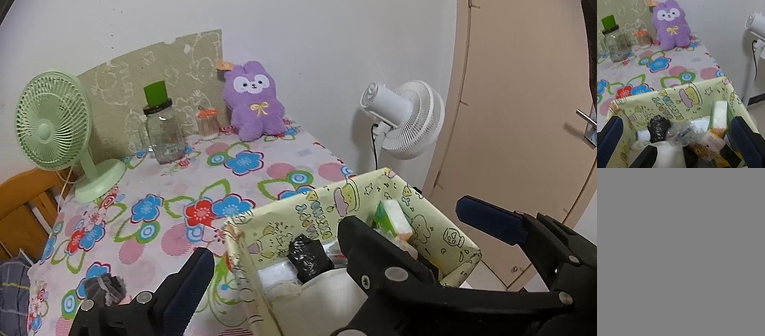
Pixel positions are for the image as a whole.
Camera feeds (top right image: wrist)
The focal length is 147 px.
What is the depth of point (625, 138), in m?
0.218
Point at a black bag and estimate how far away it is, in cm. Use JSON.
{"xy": [659, 127], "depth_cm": 23.0}
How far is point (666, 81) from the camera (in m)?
0.404
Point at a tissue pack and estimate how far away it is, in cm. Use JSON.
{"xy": [719, 115], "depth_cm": 19.2}
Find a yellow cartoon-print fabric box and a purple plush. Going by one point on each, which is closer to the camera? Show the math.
Yellow cartoon-print fabric box: at (673, 102), depth ≈ 23.5 cm
Purple plush: at (670, 24), depth ≈ 52.7 cm
Depths: 23.5 < 52.7
Closer to the camera: yellow cartoon-print fabric box
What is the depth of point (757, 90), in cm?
103.8
